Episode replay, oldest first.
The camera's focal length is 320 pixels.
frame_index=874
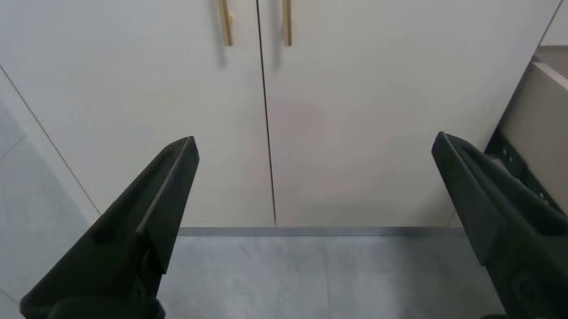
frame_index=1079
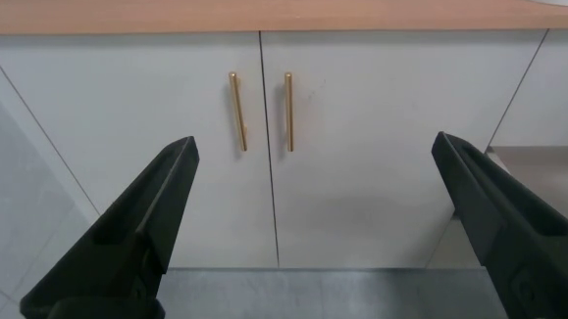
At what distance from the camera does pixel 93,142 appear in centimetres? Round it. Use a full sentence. Pixel 93,142 appears at a camera distance of 55 centimetres.
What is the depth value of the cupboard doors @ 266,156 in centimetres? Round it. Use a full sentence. In camera coordinates, the cupboard doors @ 266,156 has a depth of 54 centimetres.
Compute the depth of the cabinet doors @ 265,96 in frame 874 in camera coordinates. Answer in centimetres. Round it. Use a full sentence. The cabinet doors @ 265,96 in frame 874 has a depth from the camera of 47 centimetres.
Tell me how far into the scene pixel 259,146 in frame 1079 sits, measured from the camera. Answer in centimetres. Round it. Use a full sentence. The estimated depth of pixel 259,146 in frame 1079 from the camera is 52 centimetres.
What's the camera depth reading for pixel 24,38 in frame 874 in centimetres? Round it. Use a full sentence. From where the picture was taken, pixel 24,38 in frame 874 is about 44 centimetres away.
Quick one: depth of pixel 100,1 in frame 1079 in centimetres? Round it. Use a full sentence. From where the picture was taken, pixel 100,1 in frame 1079 is about 42 centimetres away.
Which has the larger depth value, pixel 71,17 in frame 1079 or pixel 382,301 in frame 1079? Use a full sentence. Out of pixel 71,17 in frame 1079 and pixel 382,301 in frame 1079, the one further from the camera is pixel 382,301 in frame 1079.
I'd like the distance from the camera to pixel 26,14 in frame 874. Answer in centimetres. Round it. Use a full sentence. Along the camera's viewing axis, pixel 26,14 in frame 874 is 42 centimetres out.
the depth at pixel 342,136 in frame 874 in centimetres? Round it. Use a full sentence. Pixel 342,136 in frame 874 appears at a camera distance of 52 centimetres.
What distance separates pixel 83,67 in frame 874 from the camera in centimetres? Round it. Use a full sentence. Looking through the camera, pixel 83,67 in frame 874 is about 46 centimetres away.
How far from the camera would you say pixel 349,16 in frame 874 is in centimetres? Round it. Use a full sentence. Pixel 349,16 in frame 874 is at a depth of 39 centimetres.
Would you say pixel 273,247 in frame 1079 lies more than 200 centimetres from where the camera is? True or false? false
